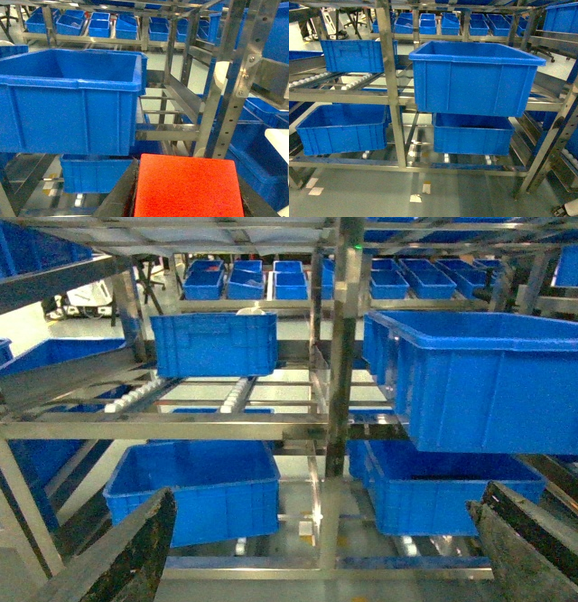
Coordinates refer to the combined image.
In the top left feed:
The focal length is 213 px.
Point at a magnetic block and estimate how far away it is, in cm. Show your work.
Location: (189, 205)
Edge pixels: (136, 197), (241, 197)
Apparent size = 241 - 136 = 105 px
Physical size ≈ 3.4 cm
Distance from the camera = focal length × physical size / apparent size = 213 × 3.4 / 105 = 6.9 cm
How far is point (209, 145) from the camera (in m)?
0.78
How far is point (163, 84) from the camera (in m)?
1.28
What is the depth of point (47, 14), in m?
1.05
